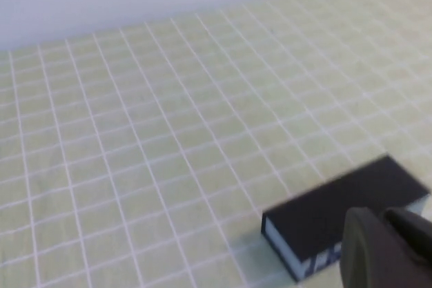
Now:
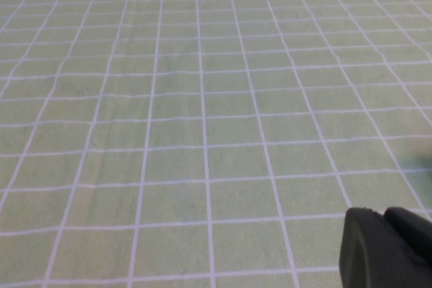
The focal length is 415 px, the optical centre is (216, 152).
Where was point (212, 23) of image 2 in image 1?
[70, 123]
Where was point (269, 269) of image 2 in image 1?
out of view
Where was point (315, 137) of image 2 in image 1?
[171, 234]
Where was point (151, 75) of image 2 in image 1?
[26, 201]
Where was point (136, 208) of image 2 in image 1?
out of view
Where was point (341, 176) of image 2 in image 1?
[192, 267]
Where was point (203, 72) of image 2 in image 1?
[73, 186]
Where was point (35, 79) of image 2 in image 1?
out of view
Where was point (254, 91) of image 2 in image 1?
[119, 197]
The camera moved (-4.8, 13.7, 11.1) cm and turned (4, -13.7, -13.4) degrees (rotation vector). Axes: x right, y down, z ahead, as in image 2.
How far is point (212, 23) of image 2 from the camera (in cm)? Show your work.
Same point in image 1: (70, 123)
Lens distortion: small
Without the rotation = (70, 123) rotated by (-4, 13.7, 13.4) degrees = (181, 133)
Shift in y = 133 - 23 = 110 px
Pixels from centre = 133 - 152 = -19 px
Depth = (focal length * move down - pixels from centre * move ahead) / shift = (415 * 13.7 - (-19) * 11.1) / 110 = (5685.5 - (-210.9)) / 110 = 5896.4 / 110 = 53.6 cm
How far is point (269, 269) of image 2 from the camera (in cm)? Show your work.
Same point in image 1: out of view, so can't triangulate
Estimated depth ~ 25.6 cm
